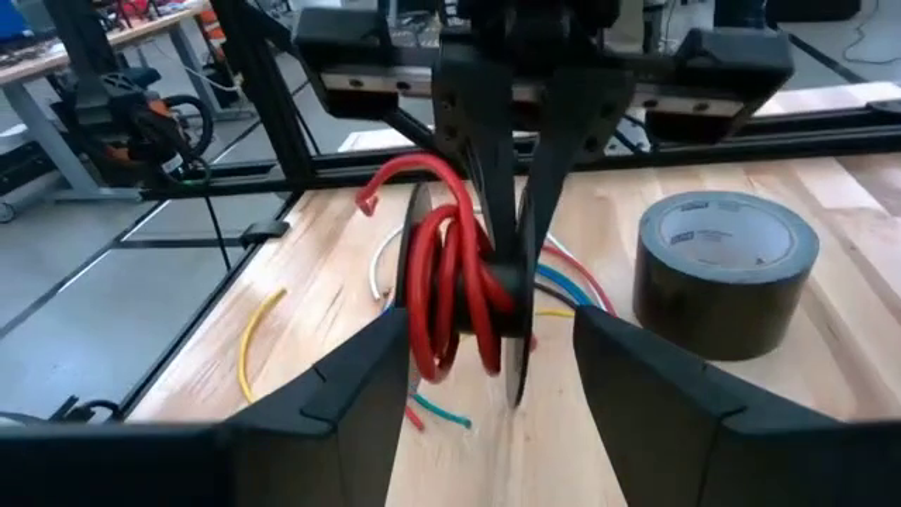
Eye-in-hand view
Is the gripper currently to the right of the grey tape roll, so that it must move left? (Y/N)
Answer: N
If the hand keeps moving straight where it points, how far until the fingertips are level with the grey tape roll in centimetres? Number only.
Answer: 22.6
